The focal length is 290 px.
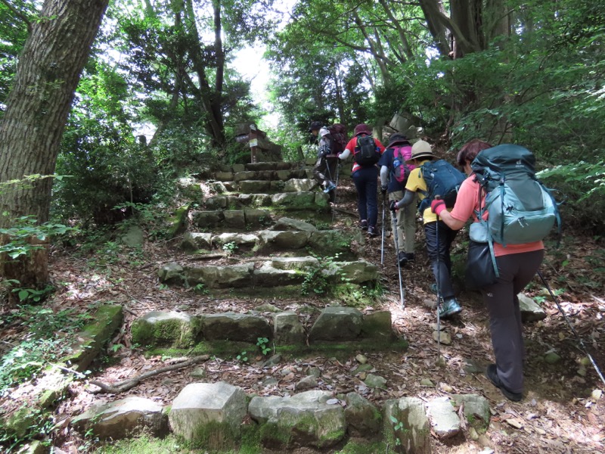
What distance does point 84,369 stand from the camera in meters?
2.51

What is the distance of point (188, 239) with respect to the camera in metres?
4.79

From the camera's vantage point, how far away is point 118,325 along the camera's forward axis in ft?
9.87

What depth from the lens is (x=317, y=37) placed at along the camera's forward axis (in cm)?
923

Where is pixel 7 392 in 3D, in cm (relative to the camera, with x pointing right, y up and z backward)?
(-203, -114, -202)

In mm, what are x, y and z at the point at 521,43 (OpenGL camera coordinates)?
(2879, 2411, -3854)

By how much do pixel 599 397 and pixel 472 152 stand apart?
7.68 ft

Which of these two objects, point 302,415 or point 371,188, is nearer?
point 302,415

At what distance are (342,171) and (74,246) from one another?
651cm

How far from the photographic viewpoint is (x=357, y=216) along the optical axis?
6348 millimetres

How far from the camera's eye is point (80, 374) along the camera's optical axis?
2320 mm

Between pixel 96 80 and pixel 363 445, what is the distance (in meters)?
8.86

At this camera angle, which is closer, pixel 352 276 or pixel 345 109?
pixel 352 276

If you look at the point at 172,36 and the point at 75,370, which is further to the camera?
the point at 172,36

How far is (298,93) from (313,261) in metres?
10.9

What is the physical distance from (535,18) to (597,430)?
451 cm

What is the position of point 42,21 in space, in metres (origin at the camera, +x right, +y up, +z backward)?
(-2.92, 2.31, -3.29)

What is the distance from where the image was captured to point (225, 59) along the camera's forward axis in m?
11.2

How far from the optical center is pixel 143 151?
5.97 metres

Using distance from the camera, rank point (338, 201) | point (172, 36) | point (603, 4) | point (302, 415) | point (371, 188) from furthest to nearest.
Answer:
1. point (172, 36)
2. point (338, 201)
3. point (371, 188)
4. point (603, 4)
5. point (302, 415)

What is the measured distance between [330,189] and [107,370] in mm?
5165

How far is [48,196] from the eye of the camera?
342 cm

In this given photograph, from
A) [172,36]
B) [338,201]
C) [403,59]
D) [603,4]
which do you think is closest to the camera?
[603,4]
